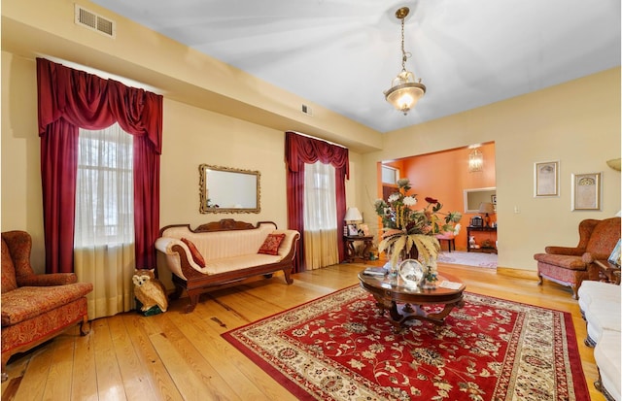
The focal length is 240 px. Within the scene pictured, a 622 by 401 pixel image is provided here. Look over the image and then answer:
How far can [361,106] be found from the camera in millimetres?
4500

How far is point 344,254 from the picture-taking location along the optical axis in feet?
18.3

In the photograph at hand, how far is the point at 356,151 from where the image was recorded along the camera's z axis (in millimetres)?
6215

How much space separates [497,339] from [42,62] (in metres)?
4.96

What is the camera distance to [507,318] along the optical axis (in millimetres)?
2477

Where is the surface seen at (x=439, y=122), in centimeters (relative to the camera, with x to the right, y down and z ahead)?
(267, -161, 504)

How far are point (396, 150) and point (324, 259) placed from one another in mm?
3042

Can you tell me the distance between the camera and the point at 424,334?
2209 millimetres

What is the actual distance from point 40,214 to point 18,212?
0.14 m

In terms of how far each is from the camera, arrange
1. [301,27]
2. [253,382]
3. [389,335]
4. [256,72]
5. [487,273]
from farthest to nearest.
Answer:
[487,273], [256,72], [301,27], [389,335], [253,382]

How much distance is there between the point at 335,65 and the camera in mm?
3279

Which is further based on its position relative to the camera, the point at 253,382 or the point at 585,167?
the point at 585,167

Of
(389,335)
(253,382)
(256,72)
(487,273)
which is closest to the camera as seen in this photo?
(253,382)

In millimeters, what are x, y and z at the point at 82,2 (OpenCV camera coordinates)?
(-2115, -1832, 2248)

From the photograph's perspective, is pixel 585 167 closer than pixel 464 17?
No

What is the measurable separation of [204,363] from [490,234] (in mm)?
7404

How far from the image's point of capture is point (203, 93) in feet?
10.3

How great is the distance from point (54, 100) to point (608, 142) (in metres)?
6.79

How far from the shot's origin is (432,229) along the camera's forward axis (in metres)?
2.34

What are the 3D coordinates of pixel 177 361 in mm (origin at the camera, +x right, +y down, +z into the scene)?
(-1028, 1241, 1872)

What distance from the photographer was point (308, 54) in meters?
3.06

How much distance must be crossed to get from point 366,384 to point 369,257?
13.4ft
